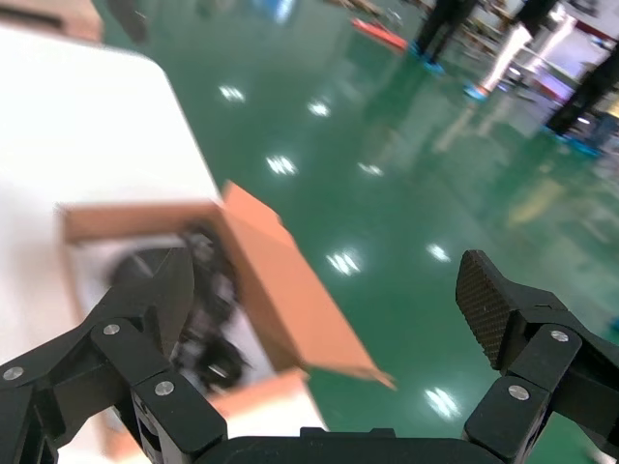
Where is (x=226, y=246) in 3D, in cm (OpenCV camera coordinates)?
(-9.8, 1.7, 49.6)

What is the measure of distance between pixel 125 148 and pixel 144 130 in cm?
6.3

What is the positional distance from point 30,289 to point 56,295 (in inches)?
0.94

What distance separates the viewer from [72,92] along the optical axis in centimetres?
64.3

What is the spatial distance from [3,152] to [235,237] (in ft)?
1.011

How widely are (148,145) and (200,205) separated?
0.679 feet

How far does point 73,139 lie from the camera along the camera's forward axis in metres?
0.570

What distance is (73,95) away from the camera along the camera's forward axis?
64.0 centimetres

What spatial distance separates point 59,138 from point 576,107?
5317mm

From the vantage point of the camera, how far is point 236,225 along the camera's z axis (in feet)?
1.647

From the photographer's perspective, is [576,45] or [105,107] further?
[576,45]

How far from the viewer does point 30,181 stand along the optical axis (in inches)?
19.37

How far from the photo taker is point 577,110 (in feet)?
15.111

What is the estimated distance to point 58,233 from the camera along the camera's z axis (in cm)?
45.7

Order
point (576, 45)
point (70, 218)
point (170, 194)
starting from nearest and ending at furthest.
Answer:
1. point (70, 218)
2. point (170, 194)
3. point (576, 45)

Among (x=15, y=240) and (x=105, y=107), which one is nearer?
(x=15, y=240)

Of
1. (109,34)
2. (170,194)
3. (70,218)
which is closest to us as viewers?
(70,218)

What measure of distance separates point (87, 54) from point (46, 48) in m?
0.062

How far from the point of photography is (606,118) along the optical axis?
456.6cm

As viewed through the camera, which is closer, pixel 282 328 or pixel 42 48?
pixel 282 328

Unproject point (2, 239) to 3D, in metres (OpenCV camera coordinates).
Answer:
(-0.318, 0.008, 0.427)

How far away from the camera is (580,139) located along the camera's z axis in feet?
15.703

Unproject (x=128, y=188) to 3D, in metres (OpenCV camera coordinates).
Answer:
(-0.238, -0.058, 0.548)
